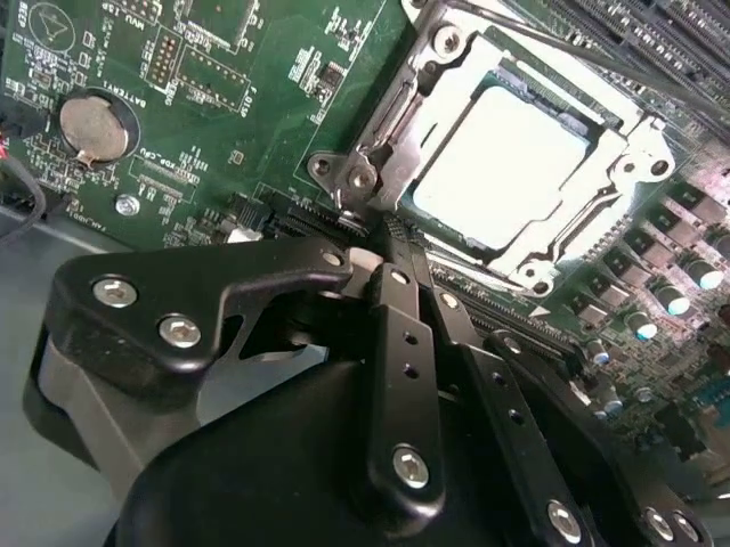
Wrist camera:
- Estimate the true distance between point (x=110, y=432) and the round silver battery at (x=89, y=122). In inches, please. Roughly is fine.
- Best guess: 4 inches.
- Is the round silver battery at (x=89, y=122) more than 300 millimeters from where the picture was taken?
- Nope.
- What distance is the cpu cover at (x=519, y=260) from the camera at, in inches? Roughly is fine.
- 6 inches.
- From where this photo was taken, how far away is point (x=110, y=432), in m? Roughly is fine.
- It's 0.06 meters away.
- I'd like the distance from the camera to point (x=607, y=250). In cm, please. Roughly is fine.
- 16 centimeters from the camera.
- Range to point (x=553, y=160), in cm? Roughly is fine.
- About 14 centimeters.
